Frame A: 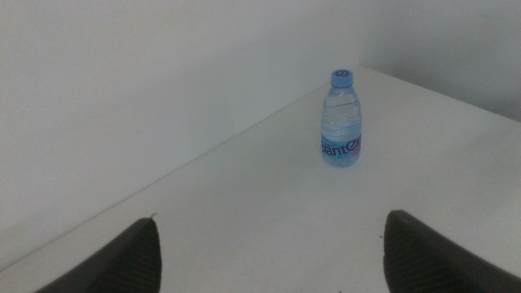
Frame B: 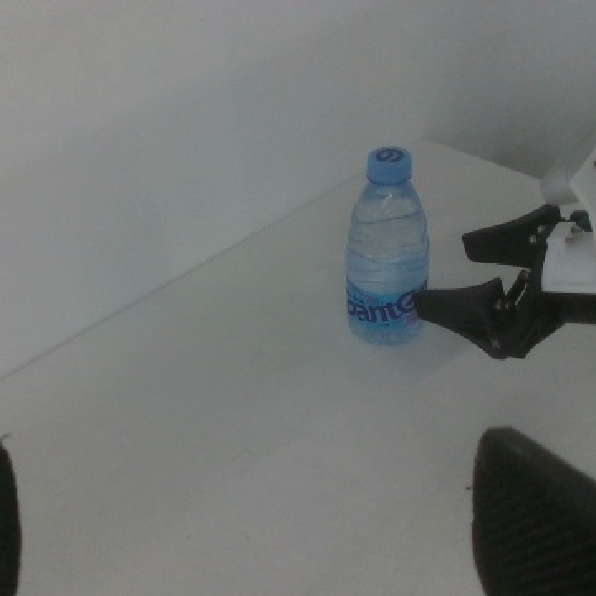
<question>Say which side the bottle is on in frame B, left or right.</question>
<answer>right</answer>
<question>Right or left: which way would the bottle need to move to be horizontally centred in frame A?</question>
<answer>left</answer>
